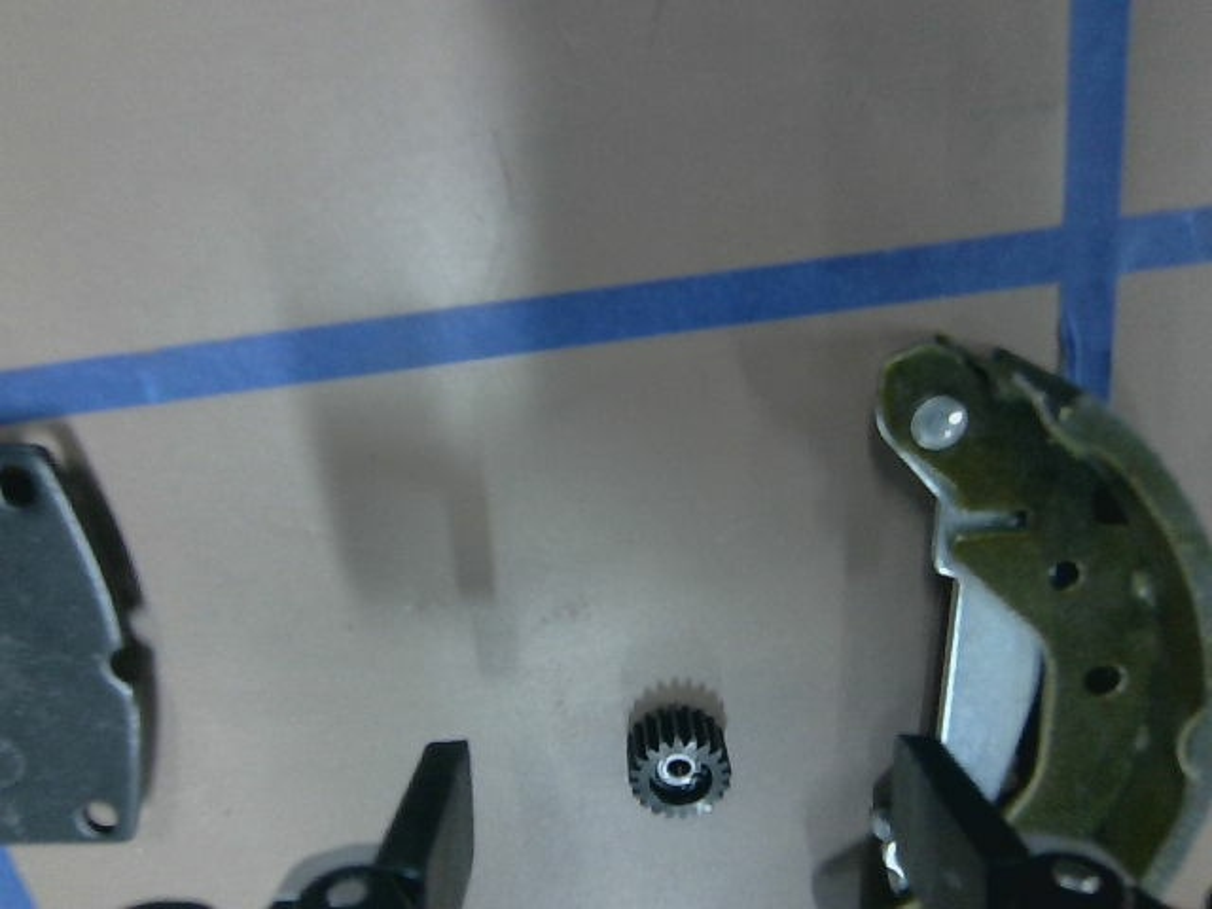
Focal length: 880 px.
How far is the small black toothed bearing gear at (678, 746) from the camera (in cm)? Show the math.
Real size ≈ 2.2 cm
Edges: (678, 705), (678, 815)
Size in pixels = 815 − 705 = 110 px
Distance = focal length × real size / size in pixels = 880 × 2.2 / 110 = 17.6 cm
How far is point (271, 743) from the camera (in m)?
0.189
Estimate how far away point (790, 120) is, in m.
0.147
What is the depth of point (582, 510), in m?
0.171
